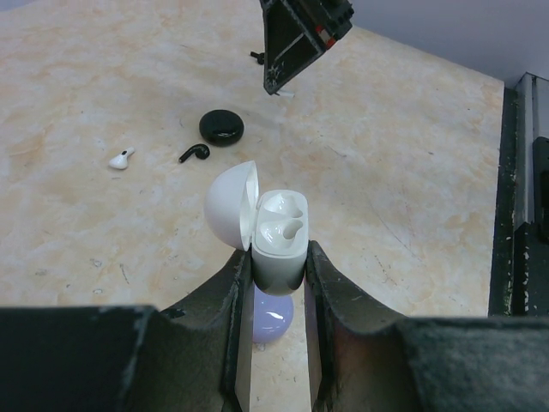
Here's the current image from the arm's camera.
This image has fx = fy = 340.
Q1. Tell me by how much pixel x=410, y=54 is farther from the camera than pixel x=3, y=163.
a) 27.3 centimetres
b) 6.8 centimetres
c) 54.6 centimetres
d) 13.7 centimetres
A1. a)

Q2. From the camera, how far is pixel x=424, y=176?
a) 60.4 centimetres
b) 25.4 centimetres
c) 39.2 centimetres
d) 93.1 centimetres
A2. c)

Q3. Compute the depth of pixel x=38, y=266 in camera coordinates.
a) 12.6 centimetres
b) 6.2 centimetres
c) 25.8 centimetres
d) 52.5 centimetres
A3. c)

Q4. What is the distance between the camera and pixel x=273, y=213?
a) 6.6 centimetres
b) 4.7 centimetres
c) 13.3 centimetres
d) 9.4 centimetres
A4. c)

